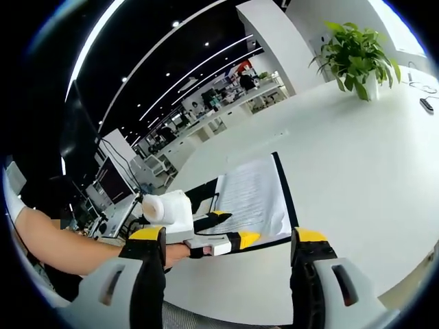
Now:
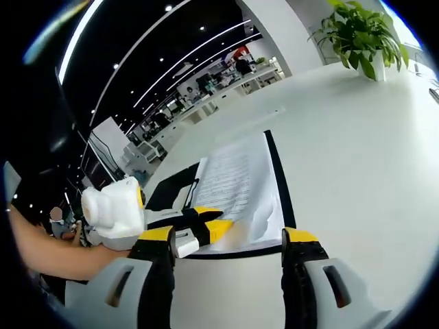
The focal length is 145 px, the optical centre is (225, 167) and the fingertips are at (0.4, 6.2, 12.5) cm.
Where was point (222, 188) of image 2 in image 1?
[241, 200]
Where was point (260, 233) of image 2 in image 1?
[276, 230]
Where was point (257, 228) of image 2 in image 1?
[273, 227]
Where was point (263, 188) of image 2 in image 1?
[276, 199]
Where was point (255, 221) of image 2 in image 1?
[271, 222]
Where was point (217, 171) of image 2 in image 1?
[234, 186]
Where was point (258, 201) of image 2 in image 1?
[274, 209]
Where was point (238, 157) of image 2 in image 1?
[252, 175]
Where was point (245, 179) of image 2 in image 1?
[259, 192]
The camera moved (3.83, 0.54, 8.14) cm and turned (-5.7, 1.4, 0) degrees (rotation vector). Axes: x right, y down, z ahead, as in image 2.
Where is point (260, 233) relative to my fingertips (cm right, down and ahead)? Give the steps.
Same point in image 1: (276, 230)
Lens distortion: too large to triangulate
Depth by eye ≈ 16.8 cm
Right of the camera ≈ 4.4 cm
Down from the camera ≈ 8.4 cm
Offset = (right, down, depth) - fingertips = (4.4, 8.4, 16.8) - (0.4, 6.2, 12.5) = (4.0, 2.2, 4.3) cm
Between the fingers? no
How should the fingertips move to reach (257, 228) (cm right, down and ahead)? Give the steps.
Same point in image 1: (273, 227)
Lens distortion: too large to triangulate
Depth by eye ≈ 17.6 cm
Right of the camera ≈ 4.2 cm
Down from the camera ≈ 8.0 cm
Offset = (right, down, depth) - fingertips = (4.2, 8.0, 17.6) - (0.4, 6.2, 12.5) = (3.8, 1.8, 5.1) cm
Between the fingers? no
